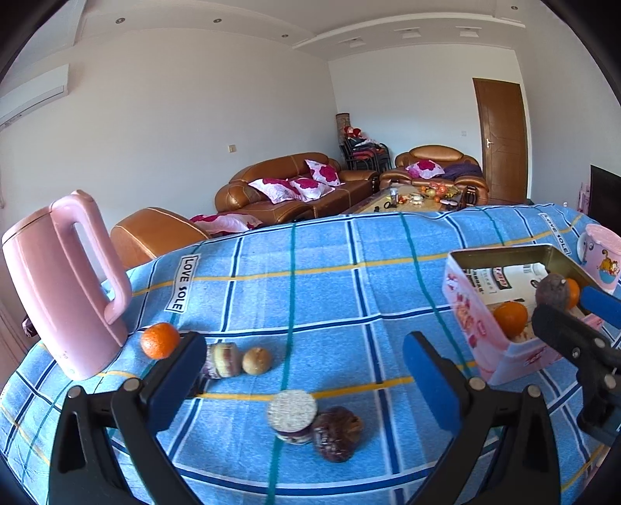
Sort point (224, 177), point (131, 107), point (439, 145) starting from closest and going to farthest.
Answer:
1. point (131, 107)
2. point (224, 177)
3. point (439, 145)

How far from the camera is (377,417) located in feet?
0.455

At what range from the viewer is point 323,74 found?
3.330 metres

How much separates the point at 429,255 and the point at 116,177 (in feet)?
7.491

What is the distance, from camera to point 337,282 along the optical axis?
283mm

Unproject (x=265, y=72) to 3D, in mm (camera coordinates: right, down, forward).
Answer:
(-521, -2650, 2440)

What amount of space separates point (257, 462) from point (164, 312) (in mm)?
228

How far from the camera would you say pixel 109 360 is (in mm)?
216

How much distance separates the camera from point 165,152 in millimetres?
1800

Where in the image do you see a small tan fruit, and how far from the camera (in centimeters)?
[256,360], 18.9 centimeters

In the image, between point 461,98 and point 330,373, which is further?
point 461,98

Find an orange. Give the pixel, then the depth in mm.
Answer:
(160,341), 208 mm

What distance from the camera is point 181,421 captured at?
150mm

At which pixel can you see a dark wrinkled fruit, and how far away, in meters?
[337, 433], 0.111 meters

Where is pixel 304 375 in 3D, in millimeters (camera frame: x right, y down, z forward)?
(1, 93, 188)

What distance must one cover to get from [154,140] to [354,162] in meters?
2.999

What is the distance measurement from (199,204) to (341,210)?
1.516 m

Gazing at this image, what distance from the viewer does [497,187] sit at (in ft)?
9.425

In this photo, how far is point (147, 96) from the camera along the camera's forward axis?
1.455m

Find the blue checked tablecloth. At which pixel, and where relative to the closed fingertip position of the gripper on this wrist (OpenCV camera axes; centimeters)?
(330,272), offset (3.3, -2.6, 16.1)

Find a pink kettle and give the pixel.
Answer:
(66, 288)

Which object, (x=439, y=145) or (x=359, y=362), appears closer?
(x=359, y=362)
